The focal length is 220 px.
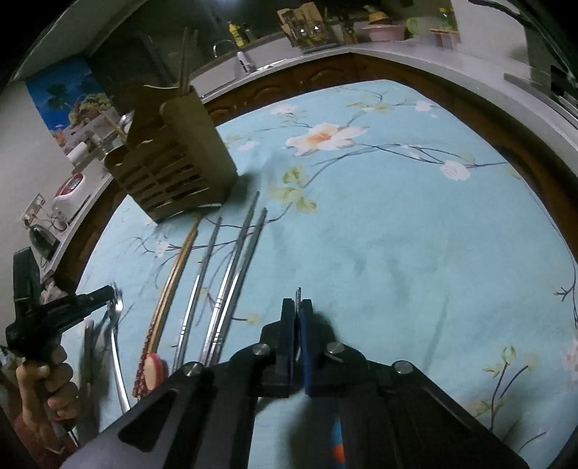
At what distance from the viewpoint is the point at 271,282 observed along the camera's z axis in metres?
0.160

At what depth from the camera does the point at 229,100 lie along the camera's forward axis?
3.561 feet

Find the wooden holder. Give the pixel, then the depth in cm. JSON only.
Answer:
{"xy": [173, 162], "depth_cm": 20.6}

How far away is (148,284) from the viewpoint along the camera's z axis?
0.214 metres

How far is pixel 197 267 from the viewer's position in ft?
0.656

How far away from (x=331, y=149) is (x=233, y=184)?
5.01 inches

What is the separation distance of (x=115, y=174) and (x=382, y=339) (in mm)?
345

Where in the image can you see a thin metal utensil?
(297,293)

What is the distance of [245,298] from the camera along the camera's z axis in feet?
0.523

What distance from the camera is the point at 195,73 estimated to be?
1286mm

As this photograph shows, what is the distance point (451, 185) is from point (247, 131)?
1.209 feet

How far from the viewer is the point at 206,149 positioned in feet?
0.716

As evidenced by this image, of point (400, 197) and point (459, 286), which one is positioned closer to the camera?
point (459, 286)

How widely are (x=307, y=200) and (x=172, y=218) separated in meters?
0.199

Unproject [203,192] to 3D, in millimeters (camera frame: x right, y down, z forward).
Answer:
(-105, -64, 239)

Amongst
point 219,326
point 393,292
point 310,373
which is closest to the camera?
point 310,373

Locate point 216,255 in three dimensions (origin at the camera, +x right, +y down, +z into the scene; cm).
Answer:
(-7.2, 0.7, 20.0)

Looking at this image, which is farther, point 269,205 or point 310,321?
point 269,205

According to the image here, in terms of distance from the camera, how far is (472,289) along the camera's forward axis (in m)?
0.102
